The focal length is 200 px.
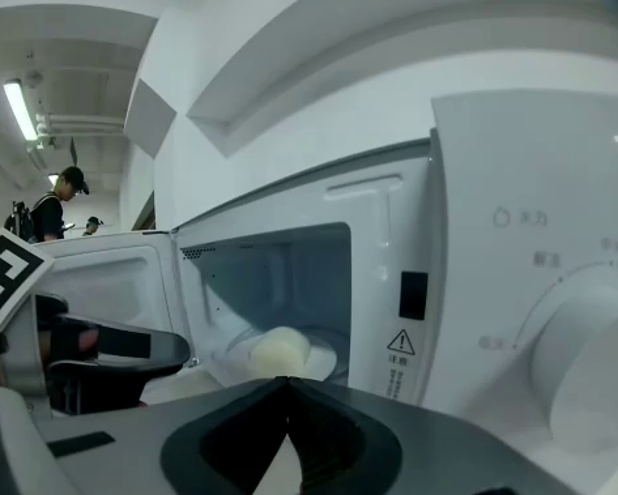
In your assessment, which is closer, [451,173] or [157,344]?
[451,173]

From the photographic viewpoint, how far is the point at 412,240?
3.22 inches

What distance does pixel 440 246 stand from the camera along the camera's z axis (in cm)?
6.9

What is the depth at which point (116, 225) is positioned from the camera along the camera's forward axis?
232.0 centimetres

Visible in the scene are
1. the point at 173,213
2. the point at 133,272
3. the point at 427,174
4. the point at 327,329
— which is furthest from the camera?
the point at 173,213

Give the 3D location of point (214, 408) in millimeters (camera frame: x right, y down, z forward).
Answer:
(-36, 62, 56)

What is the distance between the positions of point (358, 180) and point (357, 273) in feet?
0.151

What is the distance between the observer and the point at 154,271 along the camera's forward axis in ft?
0.791

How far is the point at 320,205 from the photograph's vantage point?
0.359 ft

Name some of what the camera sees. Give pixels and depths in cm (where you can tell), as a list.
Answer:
- white plate [319,363]: 21.3 cm
- large round dial [600,365]

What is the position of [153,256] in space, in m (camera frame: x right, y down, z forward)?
(-0.226, 0.007, 0.241)

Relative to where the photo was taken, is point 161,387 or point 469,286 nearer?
point 469,286

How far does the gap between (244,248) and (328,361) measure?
9.97 inches

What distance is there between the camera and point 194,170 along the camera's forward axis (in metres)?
0.586

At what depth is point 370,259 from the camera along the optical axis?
95 mm

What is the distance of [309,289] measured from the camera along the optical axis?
1.430ft

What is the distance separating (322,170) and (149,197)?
59.60 inches

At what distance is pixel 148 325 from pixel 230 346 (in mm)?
135
